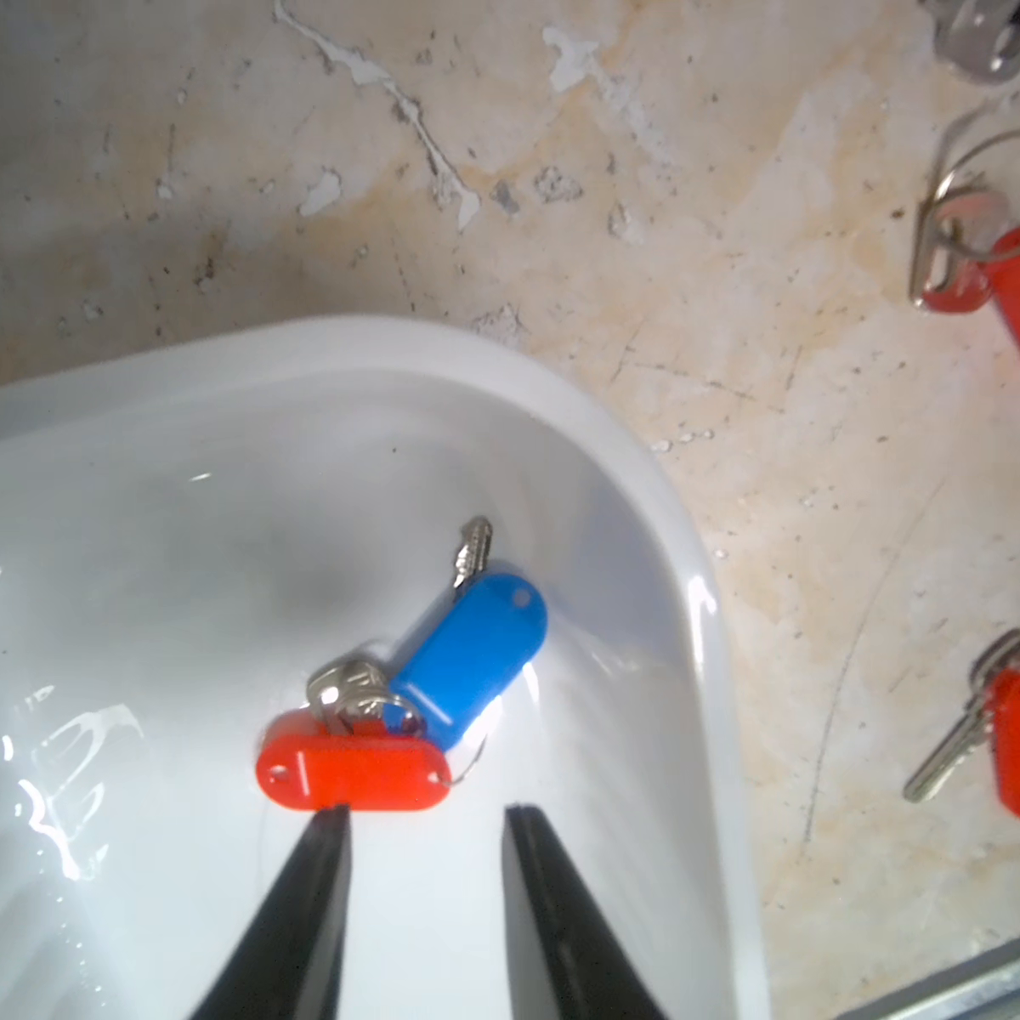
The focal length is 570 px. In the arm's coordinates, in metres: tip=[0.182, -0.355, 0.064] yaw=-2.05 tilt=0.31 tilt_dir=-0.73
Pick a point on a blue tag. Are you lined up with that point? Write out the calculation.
Blue tag: pixel (488, 635)
Spot straight below the gripper: (432, 710)
Gap right in the picture: about 0.014 m
Gap up in the picture: about 0.016 m
Picture right, in the arm's axes = (cos(yaw), sin(yaw)) = (cos(-2.05), sin(-2.05)) = (-0.461, -0.887)
Picture up, in the arm's axes = (-sin(yaw), cos(yaw)) = (0.887, -0.461)
Move = gap right * picture right + gap up * picture up = 0.014 * (-0.461, -0.887) + 0.016 * (0.887, -0.461) = (0.008, -0.020) m
Goal = tip + move = (0.182, -0.355) + (0.008, -0.020) = (0.190, -0.375) m
Length of the move = sqrt(0.008^2 + (-0.020)^2) = 0.022 m
Lined up (within 0.02 m)? 0.022 >= 0.02, so no
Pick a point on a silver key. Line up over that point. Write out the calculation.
Silver key: pixel (476, 533)
Spot straight below the gripper: (432, 710)
Gap right in the picture: about 0.012 m
Gap up in the picture: about 0.038 m
Picture right, in the arm's axes = (cos(yaw), sin(yaw)) = (cos(-2.05), sin(-2.05)) = (-0.461, -0.887)
Picture up, in the arm's axes = (-sin(yaw), cos(yaw)) = (0.887, -0.461)
Move = gap right * picture right + gap up * picture up = 0.012 * (-0.461, -0.887) + 0.038 * (0.887, -0.461) = (0.028, -0.028) m
Goal = tip + move = (0.182, -0.355) + (0.028, -0.028) = (0.210, -0.383) m
Length of the move = sqrt(0.028^2 + (-0.028)^2) = 0.040 m
Lined up already (within 0.02 m)? 0.040 >= 0.02, so no
